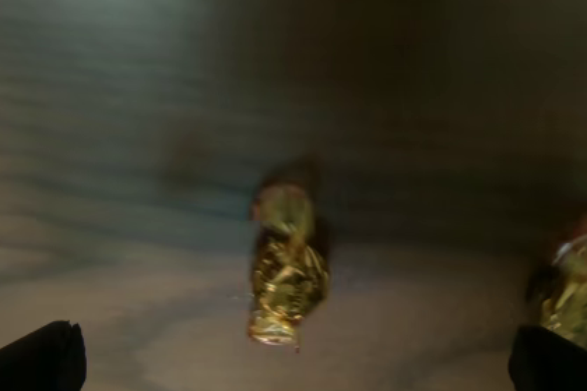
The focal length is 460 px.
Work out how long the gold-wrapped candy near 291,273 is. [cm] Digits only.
4.8
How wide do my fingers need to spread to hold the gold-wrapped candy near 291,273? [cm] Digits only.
2.1
